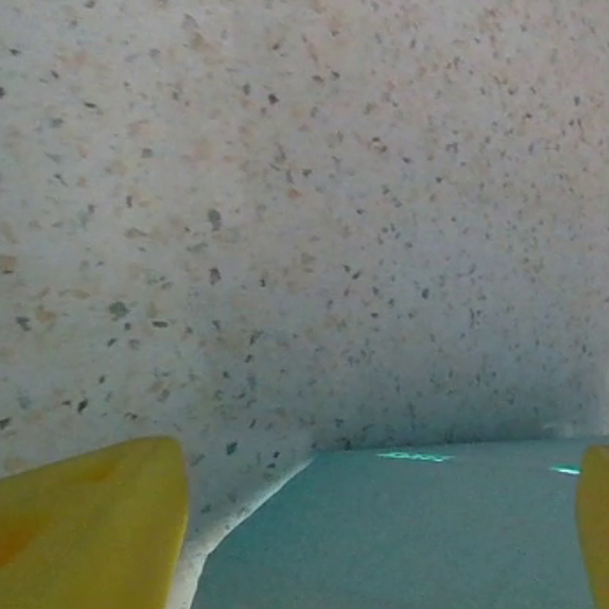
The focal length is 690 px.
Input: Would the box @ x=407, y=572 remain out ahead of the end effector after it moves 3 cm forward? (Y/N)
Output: N
